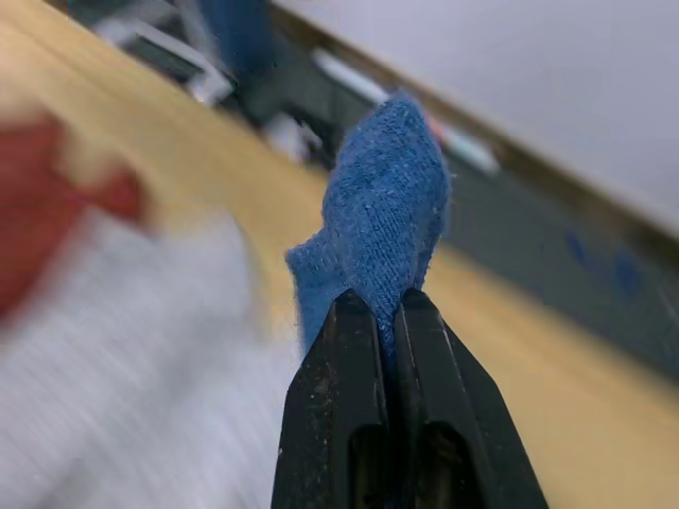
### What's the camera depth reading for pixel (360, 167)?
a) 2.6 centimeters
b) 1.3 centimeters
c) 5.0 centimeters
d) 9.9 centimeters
d) 9.9 centimeters

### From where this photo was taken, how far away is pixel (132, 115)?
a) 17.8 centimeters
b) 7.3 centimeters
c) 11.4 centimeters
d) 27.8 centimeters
d) 27.8 centimeters

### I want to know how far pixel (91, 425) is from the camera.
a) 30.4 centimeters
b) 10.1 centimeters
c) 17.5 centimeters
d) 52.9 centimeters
c) 17.5 centimeters

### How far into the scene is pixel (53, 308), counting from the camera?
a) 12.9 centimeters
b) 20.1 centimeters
b) 20.1 centimeters

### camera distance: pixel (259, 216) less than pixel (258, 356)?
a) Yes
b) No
b) No

